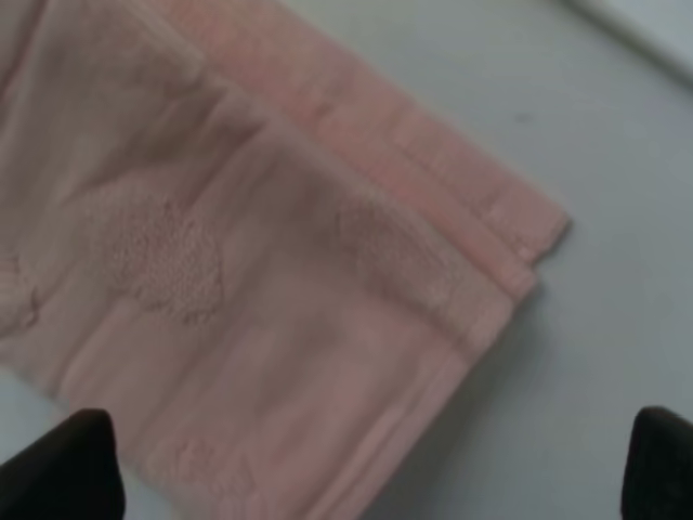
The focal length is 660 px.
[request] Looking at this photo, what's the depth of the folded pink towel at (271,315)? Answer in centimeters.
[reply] That's 18.3 cm.
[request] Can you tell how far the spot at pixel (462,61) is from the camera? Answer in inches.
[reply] I'd estimate 7.5 in.
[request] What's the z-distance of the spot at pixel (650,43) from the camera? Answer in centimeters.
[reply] 19.1 cm.
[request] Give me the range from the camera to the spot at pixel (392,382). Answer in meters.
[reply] That's 0.177 m.
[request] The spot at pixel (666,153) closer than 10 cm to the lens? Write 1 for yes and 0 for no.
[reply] 0
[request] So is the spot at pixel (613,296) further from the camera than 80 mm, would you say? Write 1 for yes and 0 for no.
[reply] 1
